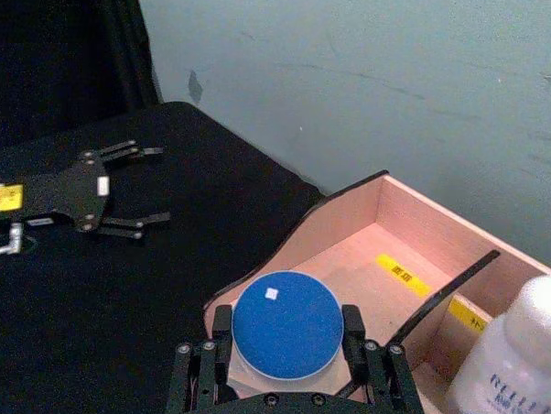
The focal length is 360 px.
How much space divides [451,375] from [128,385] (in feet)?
0.875

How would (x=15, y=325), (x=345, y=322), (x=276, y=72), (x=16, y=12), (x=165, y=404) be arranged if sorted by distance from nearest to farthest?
(x=345, y=322) < (x=165, y=404) < (x=15, y=325) < (x=276, y=72) < (x=16, y=12)

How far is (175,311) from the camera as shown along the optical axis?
37.7 cm

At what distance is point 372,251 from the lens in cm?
32.0

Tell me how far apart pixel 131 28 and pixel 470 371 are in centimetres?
89.4

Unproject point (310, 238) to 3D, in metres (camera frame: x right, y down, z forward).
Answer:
(0.029, 0.026, 0.301)

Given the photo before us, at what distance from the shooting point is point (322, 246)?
317 mm

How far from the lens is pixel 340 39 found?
392 millimetres

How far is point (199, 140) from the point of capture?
0.666 meters

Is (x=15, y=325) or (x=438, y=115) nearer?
(x=438, y=115)

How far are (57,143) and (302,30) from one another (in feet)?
1.729

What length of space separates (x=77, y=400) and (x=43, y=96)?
2.322ft

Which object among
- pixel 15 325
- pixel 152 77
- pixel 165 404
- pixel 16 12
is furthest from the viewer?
pixel 152 77

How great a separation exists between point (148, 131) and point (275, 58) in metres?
0.329

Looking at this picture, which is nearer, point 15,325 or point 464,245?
point 464,245

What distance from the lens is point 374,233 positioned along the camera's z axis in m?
0.338

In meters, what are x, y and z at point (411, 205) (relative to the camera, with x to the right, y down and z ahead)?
(0.113, -0.001, 0.302)

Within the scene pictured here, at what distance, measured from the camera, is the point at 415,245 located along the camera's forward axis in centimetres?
31.5

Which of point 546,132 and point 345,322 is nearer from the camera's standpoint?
point 345,322

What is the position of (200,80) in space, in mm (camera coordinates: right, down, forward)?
(-148, -252, 711)

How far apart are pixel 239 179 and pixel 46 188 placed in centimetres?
29.0

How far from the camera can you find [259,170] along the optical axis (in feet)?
1.897

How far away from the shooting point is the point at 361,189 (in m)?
0.307
